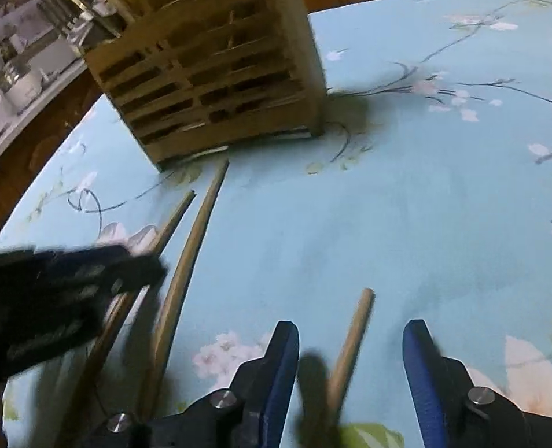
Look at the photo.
Q1. Could you check which is nearer to the camera, the surface at x=117, y=274 or the surface at x=421, y=393?
A1. the surface at x=421, y=393

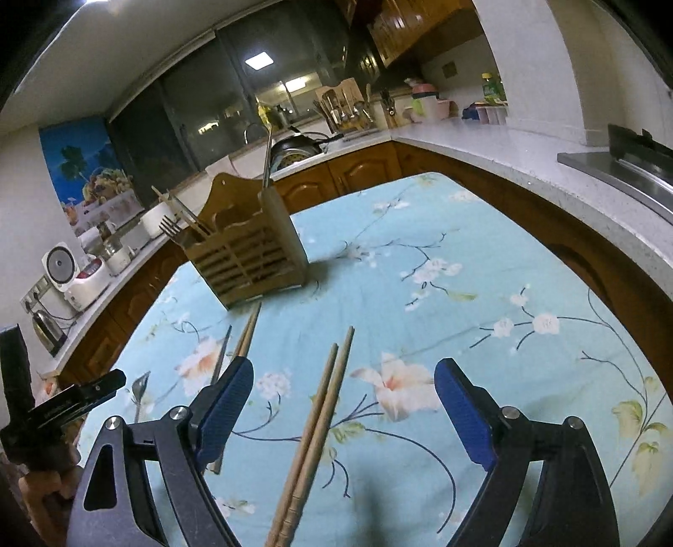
Q2. Could you check which is nearer to the camera, the surface at x=539, y=331 or the surface at x=258, y=351?
A2. the surface at x=539, y=331

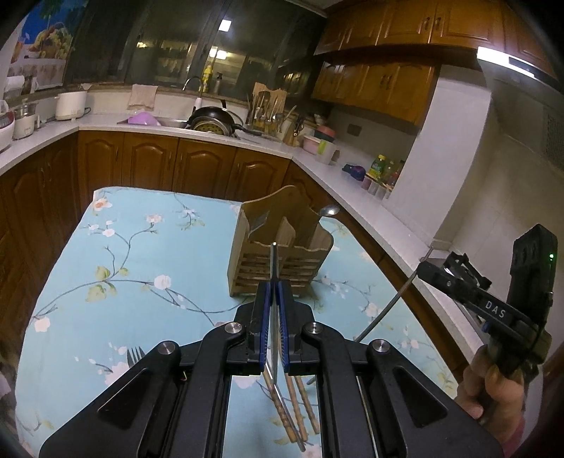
Q3. Could you check which is nearer to the camera, the surface at x=152, y=305 or the surface at x=403, y=333?
A3. the surface at x=152, y=305

